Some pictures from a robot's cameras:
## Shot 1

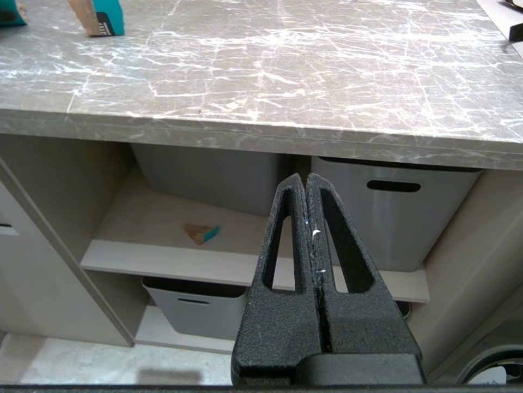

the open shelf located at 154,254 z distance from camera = 29.9 in
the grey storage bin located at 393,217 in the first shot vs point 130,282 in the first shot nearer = the grey storage bin located at 393,217 in the first shot
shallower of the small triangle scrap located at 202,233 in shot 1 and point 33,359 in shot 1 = the small triangle scrap located at 202,233 in shot 1
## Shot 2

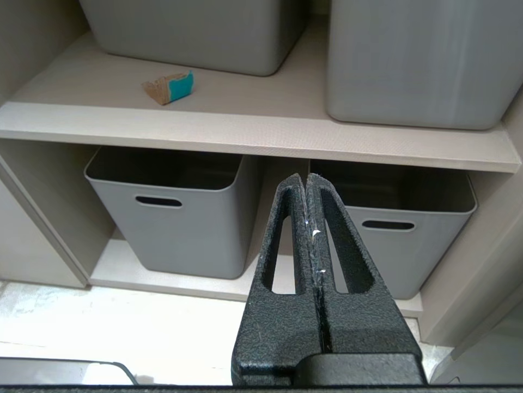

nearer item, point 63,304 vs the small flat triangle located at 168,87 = the small flat triangle located at 168,87
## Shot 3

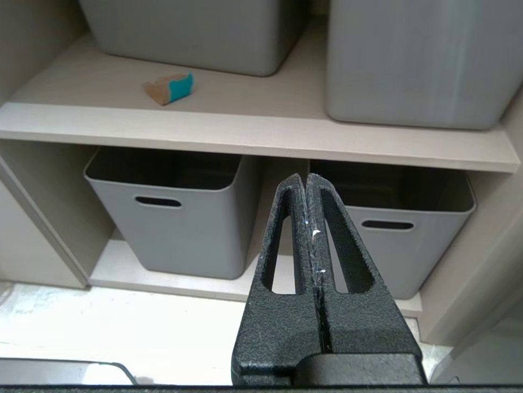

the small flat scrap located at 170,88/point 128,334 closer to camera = the small flat scrap located at 170,88
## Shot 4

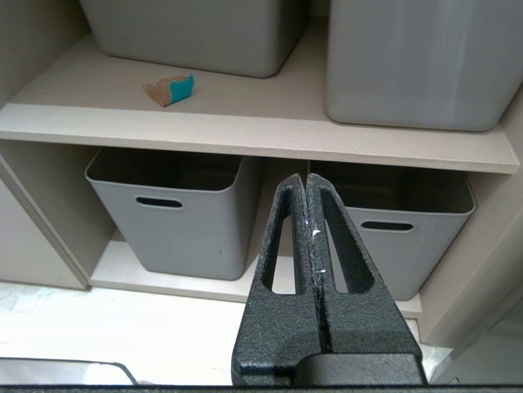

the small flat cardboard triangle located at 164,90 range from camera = 20.7 in
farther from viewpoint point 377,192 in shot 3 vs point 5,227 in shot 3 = point 377,192 in shot 3
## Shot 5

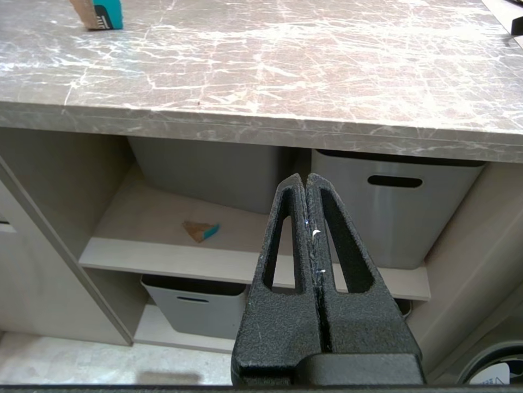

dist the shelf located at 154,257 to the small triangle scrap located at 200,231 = 4.4 in
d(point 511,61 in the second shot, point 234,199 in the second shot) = 16.3 in
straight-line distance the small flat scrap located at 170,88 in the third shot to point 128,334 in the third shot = 20.6 in
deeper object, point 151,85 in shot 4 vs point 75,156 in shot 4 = point 75,156 in shot 4
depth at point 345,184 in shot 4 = 33.7 in
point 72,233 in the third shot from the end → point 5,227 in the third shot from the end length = 4.3 in
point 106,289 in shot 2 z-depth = 31.7 in
